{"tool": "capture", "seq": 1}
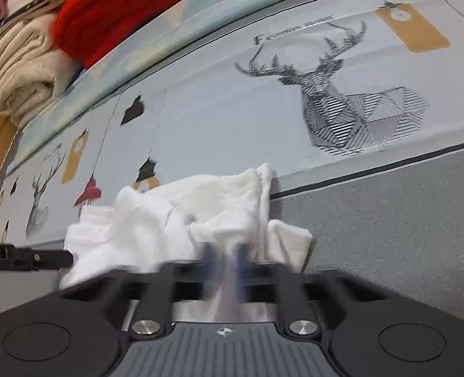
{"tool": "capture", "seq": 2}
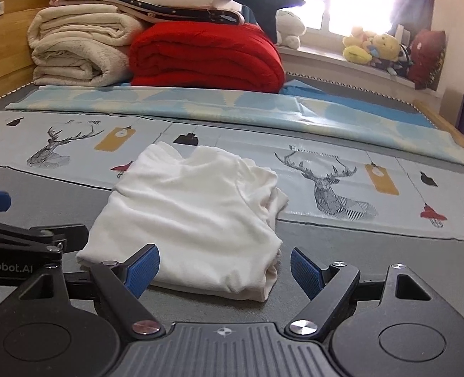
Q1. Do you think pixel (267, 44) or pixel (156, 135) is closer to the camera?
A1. pixel (156, 135)

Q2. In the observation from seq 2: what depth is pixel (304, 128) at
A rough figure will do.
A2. around 68 cm

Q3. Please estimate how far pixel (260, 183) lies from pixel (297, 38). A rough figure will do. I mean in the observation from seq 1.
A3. around 24 cm

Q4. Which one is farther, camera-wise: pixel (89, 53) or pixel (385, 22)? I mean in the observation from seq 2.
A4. pixel (385, 22)

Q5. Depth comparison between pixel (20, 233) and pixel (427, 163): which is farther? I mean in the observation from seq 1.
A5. pixel (20, 233)

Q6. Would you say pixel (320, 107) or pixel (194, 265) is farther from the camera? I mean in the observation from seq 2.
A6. pixel (320, 107)

